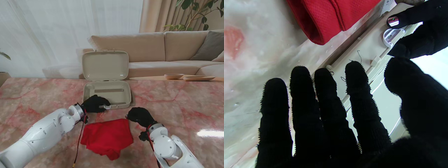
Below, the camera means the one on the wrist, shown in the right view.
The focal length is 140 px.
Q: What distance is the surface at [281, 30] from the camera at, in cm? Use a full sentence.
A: Measured from the camera, the surface at [281, 30] is 12.0 centimetres away.
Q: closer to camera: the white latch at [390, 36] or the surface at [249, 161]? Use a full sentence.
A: Checking the white latch at [390, 36] against the surface at [249, 161], the one with less depth is the white latch at [390, 36].
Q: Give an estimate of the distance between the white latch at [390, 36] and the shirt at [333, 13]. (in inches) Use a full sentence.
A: In the real scene, the white latch at [390, 36] and the shirt at [333, 13] are separated by 5.5 inches, point to point.
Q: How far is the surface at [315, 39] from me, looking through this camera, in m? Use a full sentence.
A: The distance between the lens and the surface at [315, 39] is 0.137 metres.
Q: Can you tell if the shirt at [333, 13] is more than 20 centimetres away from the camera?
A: No.
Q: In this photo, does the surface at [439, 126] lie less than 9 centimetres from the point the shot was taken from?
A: Yes.
